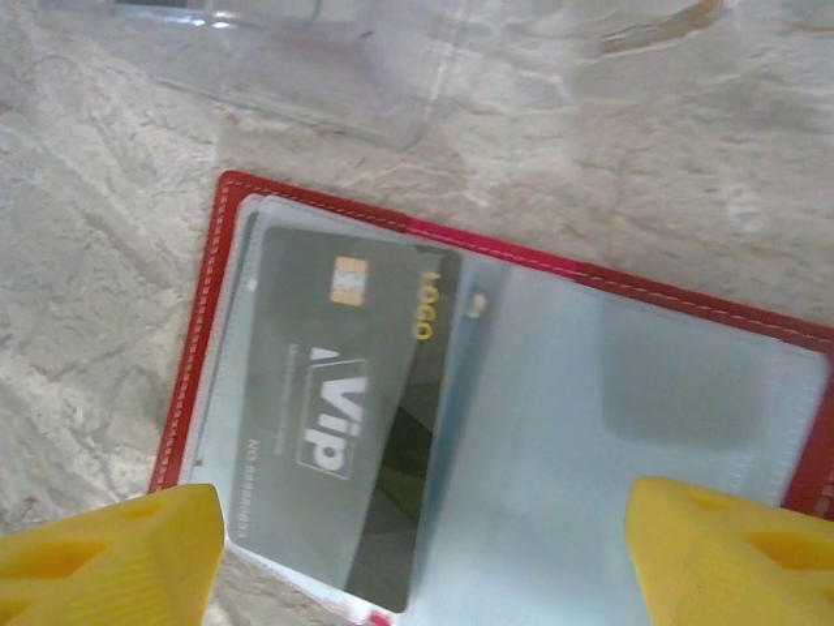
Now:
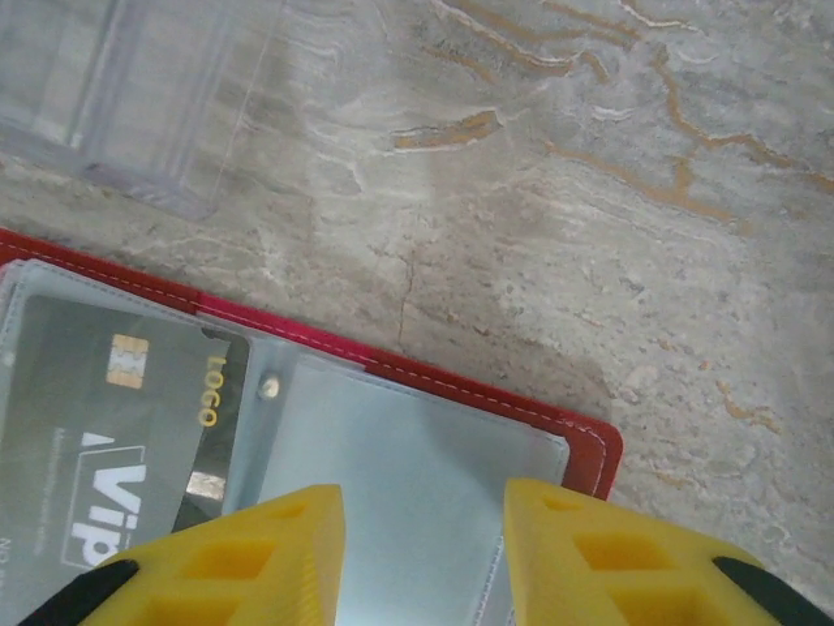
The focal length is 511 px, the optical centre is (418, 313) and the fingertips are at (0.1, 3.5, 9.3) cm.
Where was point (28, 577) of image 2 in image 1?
[270, 473]
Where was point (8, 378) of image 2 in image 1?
[252, 302]
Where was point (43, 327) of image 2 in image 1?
[279, 255]
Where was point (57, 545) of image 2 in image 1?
[293, 448]
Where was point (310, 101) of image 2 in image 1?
[510, 18]
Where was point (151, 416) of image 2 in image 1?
[371, 331]
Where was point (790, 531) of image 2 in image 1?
out of view
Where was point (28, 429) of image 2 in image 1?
[268, 345]
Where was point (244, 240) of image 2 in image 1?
[446, 164]
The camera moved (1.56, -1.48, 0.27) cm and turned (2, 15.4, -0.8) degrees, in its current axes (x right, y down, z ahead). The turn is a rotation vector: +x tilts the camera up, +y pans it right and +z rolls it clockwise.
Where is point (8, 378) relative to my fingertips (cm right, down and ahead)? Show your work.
In image 1: (252, 302)
Lens distortion: small
With the camera's turn undone = (252, 302) rotated by (-2, -15.4, 0.8) degrees = (81, 316)
Shift in x = 81 - 8 = 73 px
Pixels from centre = 81 - 418 = -337 px
Depth = (focal length × move right - pixels from centre × move ahead) / shift = (511 × 1.56 - (-337) × 0.27) / 73 = (797.16 - (-90.99)) / 73 = 888.15 / 73 = 12.2 cm
Right of the camera = (x - centre x) × depth / focal length = (8 - 418) × 12.2 / 511 = -9.8 cm
Down from the camera = (y - centre y) × depth / focal length = (378 - 313) × 12.2 / 511 = 1.6 cm
Offset = (right, down, depth) - fingertips = (-9.8, 1.6, 12.2) - (0.1, 3.5, 9.3) = (-9.9, -1.9, 2.9) cm
If I closed now, would that point be between the fingertips? no
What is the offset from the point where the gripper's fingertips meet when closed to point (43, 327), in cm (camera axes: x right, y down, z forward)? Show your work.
In image 1: (279, 255)
Lens distortion: small
With the camera's turn undone = (279, 255) rotated by (-2, -15.4, 0.8) degrees = (117, 264)
Shift in x = 117 - 43 = 74 px
Pixels from centre = 117 - 418 = -301 px
Depth = (focal length × move right - pixels from centre × move ahead) / shift = (511 × 1.56 - (-301) × 0.27) / 74 = (797.16 - (-81.27)) / 74 = 878.43 / 74 = 11.9 cm
Right of the camera ≈ -8.9 cm
Down from the camera ≈ 0.3 cm
Offset = (right, down, depth) - fingertips = (-8.9, 0.3, 11.9) - (0.1, 3.5, 9.3) = (-9.0, -3.2, 2.6) cm
If I closed now, would that point be between the fingertips? no
